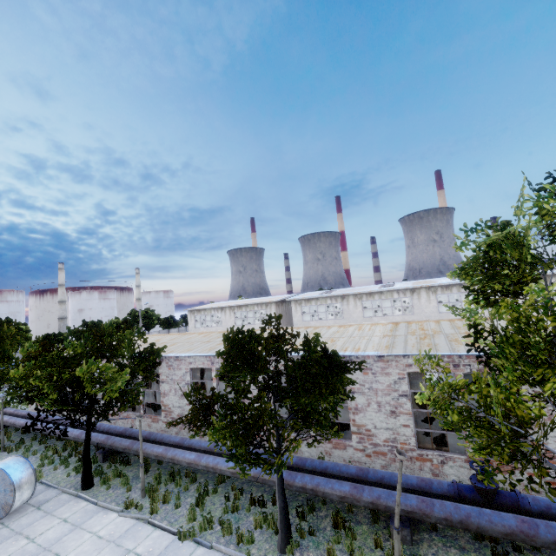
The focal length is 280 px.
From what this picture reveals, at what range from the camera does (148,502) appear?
37.4 feet

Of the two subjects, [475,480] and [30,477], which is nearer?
[475,480]

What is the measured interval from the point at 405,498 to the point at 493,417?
4458mm

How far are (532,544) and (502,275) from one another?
7.19m

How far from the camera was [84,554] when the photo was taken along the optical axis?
913 centimetres

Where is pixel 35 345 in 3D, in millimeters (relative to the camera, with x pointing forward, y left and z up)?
(12484, 10904, -3024)

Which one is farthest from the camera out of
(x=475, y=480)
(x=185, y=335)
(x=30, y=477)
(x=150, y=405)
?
(x=185, y=335)

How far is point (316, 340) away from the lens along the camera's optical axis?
9172 millimetres

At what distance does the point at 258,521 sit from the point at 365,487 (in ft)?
12.7

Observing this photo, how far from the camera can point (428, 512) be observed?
8.13 m

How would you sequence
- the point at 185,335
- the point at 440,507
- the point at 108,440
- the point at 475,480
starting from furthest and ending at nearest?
the point at 185,335 > the point at 108,440 > the point at 475,480 > the point at 440,507

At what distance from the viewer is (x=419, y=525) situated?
29.7 ft

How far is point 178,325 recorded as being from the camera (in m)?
78.8

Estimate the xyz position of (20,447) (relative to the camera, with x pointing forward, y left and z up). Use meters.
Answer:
(17.58, 16.29, -10.74)

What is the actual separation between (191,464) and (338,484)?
6.49 meters

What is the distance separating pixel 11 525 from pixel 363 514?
531 inches

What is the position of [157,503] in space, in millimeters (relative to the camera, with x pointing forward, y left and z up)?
(10695, 4629, -8673)

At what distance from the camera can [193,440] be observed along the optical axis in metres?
13.7

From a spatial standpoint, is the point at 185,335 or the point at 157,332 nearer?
the point at 185,335

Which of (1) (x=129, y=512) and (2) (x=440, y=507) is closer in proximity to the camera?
(2) (x=440, y=507)

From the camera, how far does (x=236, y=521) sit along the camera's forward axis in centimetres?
993

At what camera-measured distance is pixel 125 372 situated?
38.5 ft

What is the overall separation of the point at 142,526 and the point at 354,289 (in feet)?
107
